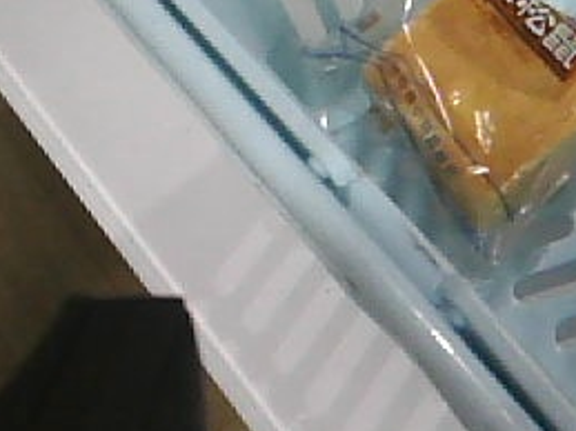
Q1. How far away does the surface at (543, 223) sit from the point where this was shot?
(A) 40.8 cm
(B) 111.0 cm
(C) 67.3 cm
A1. (A)

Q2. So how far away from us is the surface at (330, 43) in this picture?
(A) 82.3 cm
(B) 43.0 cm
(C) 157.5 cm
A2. (B)

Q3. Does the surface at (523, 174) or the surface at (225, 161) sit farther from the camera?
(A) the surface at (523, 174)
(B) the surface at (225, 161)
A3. (B)

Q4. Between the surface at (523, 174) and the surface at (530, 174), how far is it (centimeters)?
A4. 0.4 cm.

